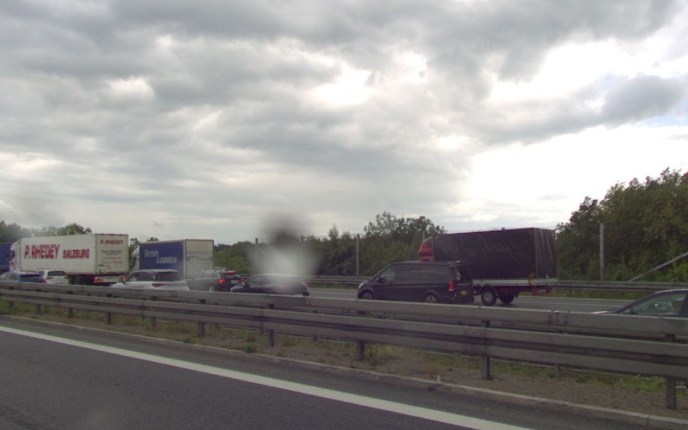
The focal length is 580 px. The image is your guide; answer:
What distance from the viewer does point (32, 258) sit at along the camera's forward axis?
48.7 m

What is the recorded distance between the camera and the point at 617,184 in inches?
2676

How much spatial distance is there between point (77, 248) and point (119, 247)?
3480 mm

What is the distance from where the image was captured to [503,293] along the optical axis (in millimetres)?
25000

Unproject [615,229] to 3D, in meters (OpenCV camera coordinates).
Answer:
(26.52, 1.45, 56.33)

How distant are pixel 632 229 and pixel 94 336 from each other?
180 ft

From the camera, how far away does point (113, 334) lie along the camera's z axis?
37.6ft

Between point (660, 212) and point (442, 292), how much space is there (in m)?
42.4

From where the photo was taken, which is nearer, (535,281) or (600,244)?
(535,281)

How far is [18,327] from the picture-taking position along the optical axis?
1337 cm

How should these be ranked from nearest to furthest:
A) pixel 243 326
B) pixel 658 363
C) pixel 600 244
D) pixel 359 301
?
1. pixel 658 363
2. pixel 359 301
3. pixel 243 326
4. pixel 600 244

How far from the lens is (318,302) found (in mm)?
8675

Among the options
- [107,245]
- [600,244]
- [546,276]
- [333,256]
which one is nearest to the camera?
[546,276]

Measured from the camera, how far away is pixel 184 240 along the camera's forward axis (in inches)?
1653

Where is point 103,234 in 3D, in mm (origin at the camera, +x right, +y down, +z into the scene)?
(-17175, 1383, 41772)

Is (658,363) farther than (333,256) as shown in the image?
No

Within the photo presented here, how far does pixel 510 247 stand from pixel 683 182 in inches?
1501

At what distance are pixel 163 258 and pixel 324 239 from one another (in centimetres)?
1977

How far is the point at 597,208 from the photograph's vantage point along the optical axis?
204ft

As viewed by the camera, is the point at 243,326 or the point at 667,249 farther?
the point at 667,249

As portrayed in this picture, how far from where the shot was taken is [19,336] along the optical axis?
11.7m

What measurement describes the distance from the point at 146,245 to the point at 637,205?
149 feet

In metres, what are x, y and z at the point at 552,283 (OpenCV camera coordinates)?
(8.64, 2.79, 23.81)
